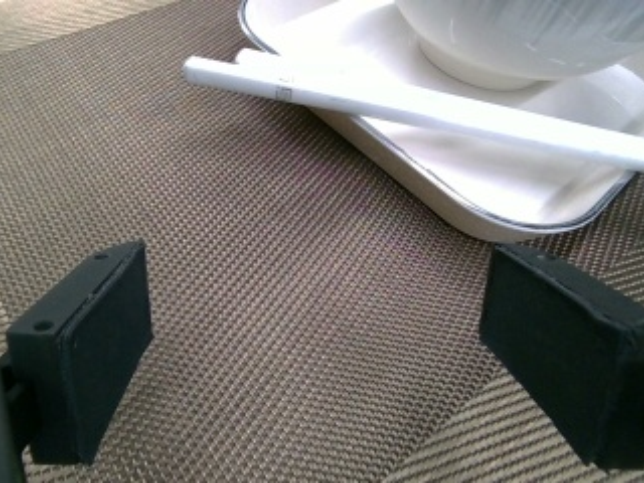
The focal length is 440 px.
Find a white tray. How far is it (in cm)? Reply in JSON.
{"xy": [514, 196], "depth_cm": 15.7}
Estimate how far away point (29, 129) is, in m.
0.156
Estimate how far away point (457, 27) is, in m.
0.144
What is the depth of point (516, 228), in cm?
12.4
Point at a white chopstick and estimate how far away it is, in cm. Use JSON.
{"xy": [383, 99], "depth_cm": 14.3}
